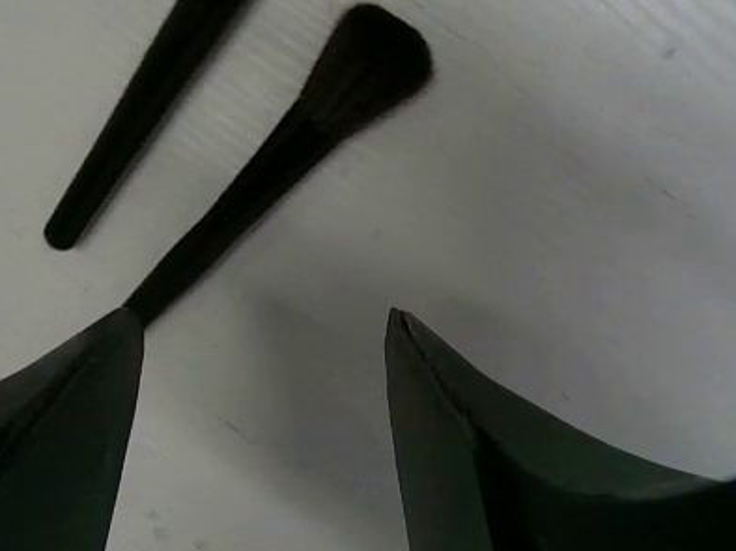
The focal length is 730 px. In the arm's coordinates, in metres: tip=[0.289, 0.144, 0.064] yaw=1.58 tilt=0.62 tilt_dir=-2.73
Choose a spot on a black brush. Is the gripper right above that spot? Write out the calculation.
Black brush: pixel (277, 159)
Going straight down, the gripper lands at: (327, 245)
Error right in the picture: about -0.013 m
Error up in the picture: about 0.024 m
Picture right, in the arm's axes = (cos(yaw), sin(yaw)) = (cos(1.58), sin(1.58)) = (-0.009, 1.000)
Picture up, in the arm's axes = (-sin(yaw), cos(yaw)) = (-1.000, -0.009)
Move = error right * picture right + error up * picture up = -0.013 * (-0.009, 1.000) + 0.024 * (-1.000, -0.009) = (-0.024, -0.013) m
Target = tip + move = (0.289, 0.144) + (-0.024, -0.013) = (0.265, 0.131) m
Length of the move = sqrt((-0.024)^2 + (-0.013)^2) = 0.027 m
Lined up (within 0.02 m)? 0.027 >= 0.02, so no
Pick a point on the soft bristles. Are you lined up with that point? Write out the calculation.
Soft bristles: pixel (372, 66)
Going straight down, the gripper lands at: (327, 245)
Error right in the picture: about 0.012 m
Error up in the picture: about 0.049 m
Picture right, in the arm's axes = (cos(yaw), sin(yaw)) = (cos(1.58), sin(1.58)) = (-0.009, 1.000)
Picture up, in the arm's axes = (-sin(yaw), cos(yaw)) = (-1.000, -0.009)
Move = error right * picture right + error up * picture up = 0.012 * (-0.009, 1.000) + 0.049 * (-1.000, -0.009) = (-0.049, 0.012) m
Target = tip + move = (0.289, 0.144) + (-0.049, 0.012) = (0.240, 0.156) m
Length of the move = sqrt((-0.049)^2 + 0.012^2) = 0.050 m
Lined up (within 0.02 m)? 0.050 >= 0.02, so no
